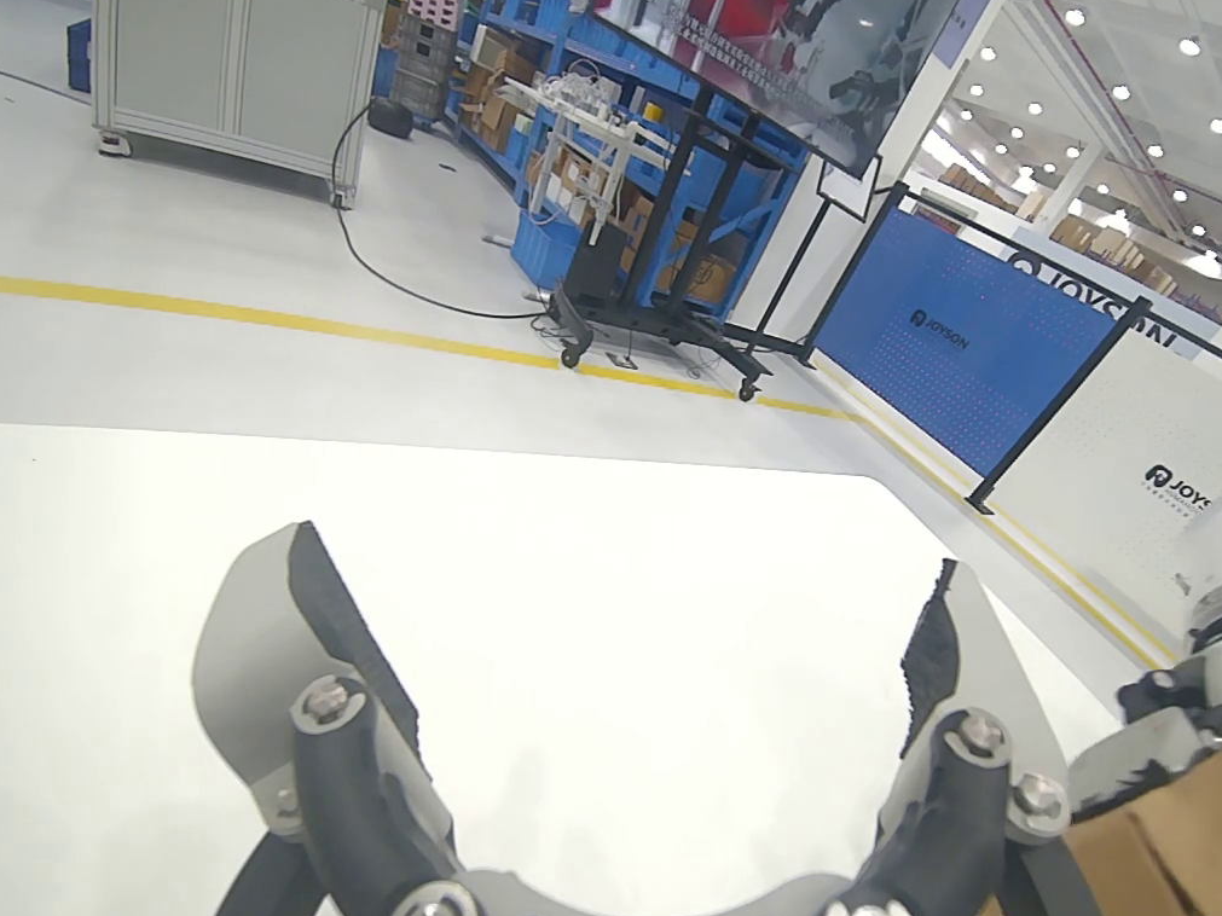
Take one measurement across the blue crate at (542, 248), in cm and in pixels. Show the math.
True size: about 34.7 cm
Edge pixels: (536, 285), (552, 218)
Size in pixels = sqrt((552 - 536)^2 + (285 - 218)^2) = 69 px
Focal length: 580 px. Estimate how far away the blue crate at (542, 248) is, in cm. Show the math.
Distance from the camera = focal length * true size / size in pixels = 580 * 34.7 / 69 = 291.7 cm
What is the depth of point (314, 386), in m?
1.480
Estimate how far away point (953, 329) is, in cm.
318.8
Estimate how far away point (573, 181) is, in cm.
290.3
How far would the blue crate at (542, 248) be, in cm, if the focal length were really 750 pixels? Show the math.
Distance from the camera = focal length * true size / size in pixels = 750 * 34.7 / 69 = 377.2 cm
